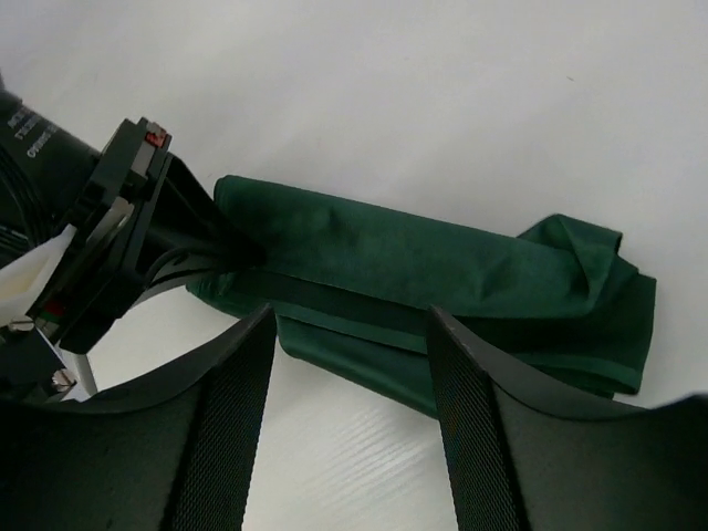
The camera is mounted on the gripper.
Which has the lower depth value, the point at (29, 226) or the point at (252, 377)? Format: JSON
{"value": "point at (252, 377)"}
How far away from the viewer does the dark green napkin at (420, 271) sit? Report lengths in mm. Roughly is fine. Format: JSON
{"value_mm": 232}
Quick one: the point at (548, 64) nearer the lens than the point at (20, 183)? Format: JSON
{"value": false}
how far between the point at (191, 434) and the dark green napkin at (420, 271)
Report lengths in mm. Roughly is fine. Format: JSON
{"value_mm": 171}
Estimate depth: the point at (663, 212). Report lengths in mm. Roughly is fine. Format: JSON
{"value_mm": 211}
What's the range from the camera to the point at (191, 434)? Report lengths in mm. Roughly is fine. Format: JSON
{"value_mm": 76}
